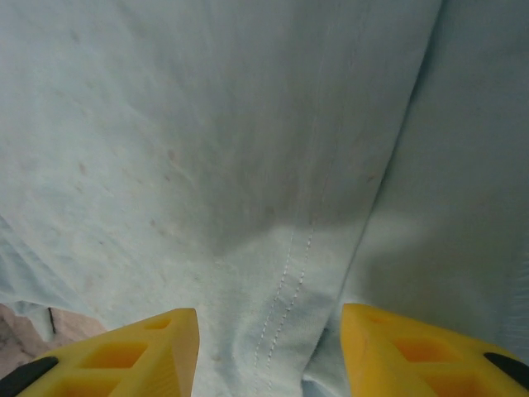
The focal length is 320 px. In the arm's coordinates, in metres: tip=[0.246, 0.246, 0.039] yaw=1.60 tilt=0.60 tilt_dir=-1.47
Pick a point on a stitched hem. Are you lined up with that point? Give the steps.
Stitched hem: pixel (289, 281)
Going straight down, the gripper lands at: (295, 289)
Gap right in the picture ≈ -0.003 m
Gap up in the picture ≈ 0.001 m
Picture right, in the arm's axes = (cos(yaw), sin(yaw)) = (cos(1.60), sin(1.60)) = (-0.029, 1.000)
Picture up, in the arm's axes = (-sin(yaw), cos(yaw)) = (-1.000, -0.029)
Move = gap right × picture right + gap up × picture up = -0.003 × (-0.029, 1.000) + 0.001 × (-1.000, -0.029) = (-0.001, -0.003) m
New position = tip + move = (0.246, 0.246) + (-0.001, -0.003) = (0.245, 0.243) m
Distance to move = √((-0.001)² + (-0.003)²) = 0.003 m
Lined up (within 0.02 m)? 0.003 < 0.02, so yes
